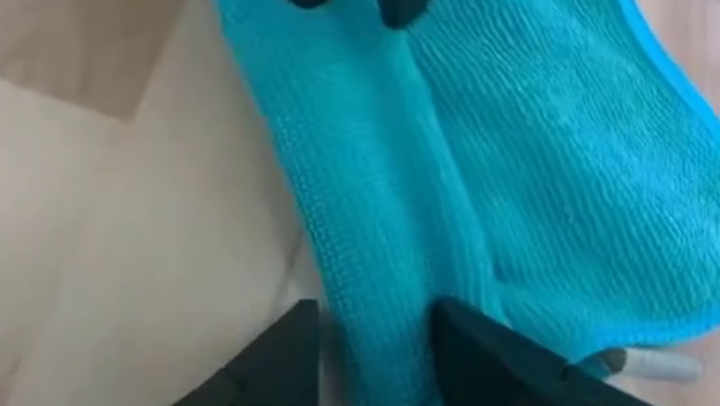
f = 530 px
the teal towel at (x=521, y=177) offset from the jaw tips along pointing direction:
0.8 inches
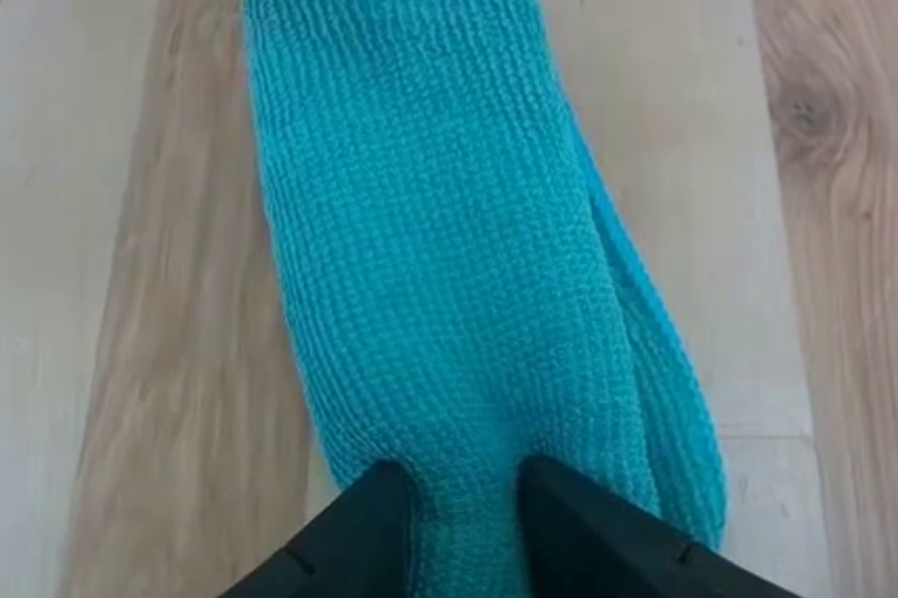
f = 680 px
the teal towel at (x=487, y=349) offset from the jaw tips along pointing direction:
0.5 inches
